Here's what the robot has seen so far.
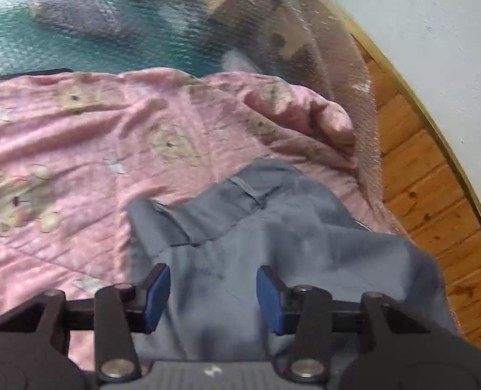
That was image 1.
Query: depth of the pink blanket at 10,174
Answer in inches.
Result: 7.6 inches
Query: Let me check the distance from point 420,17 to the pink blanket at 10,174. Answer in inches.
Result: 28.4 inches
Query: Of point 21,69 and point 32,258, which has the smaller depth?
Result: Point 32,258
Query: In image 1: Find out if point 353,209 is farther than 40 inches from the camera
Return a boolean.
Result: False
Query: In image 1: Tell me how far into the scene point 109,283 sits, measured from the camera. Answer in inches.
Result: 8.4 inches
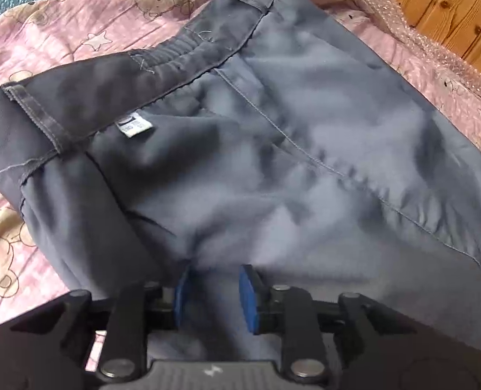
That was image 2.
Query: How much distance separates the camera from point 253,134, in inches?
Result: 8.1 inches
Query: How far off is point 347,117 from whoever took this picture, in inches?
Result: 9.4 inches
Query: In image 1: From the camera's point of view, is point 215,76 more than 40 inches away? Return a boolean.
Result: False
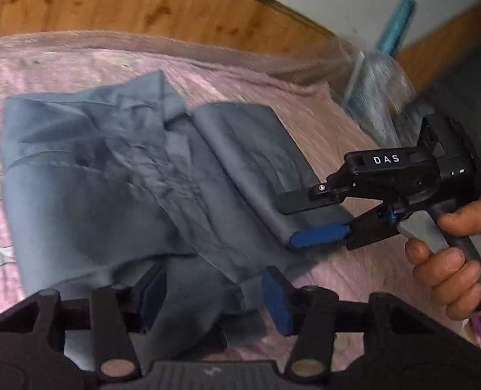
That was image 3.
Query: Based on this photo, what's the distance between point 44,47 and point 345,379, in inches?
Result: 22.4 inches
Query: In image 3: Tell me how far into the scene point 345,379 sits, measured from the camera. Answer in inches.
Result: 2.2 inches
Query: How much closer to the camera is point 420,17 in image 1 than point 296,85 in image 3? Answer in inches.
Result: 16.5 inches
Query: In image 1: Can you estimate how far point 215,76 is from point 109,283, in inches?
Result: 14.2 inches
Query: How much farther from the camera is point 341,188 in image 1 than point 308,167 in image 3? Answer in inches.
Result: 5.3 inches
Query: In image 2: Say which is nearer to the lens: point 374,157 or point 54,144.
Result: Point 54,144
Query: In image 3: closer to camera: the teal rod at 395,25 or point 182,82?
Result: Point 182,82
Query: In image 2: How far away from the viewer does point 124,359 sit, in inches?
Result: 2.4 inches
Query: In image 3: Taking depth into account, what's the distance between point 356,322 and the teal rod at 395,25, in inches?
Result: 51.4 inches
